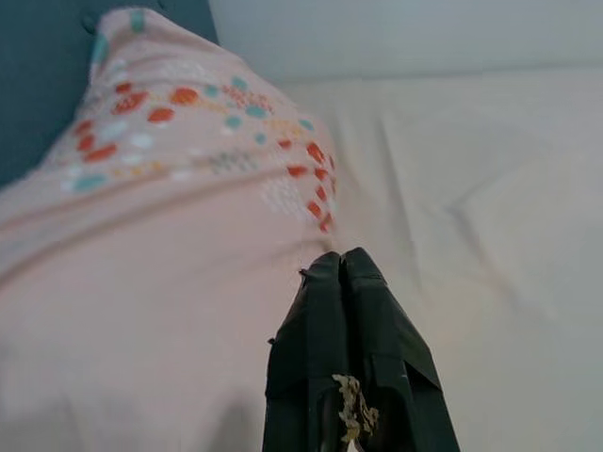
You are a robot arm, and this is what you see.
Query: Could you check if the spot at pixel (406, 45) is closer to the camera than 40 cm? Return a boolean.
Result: False
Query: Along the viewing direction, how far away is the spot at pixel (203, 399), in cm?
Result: 22.6 cm.
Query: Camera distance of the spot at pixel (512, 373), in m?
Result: 0.322 m.
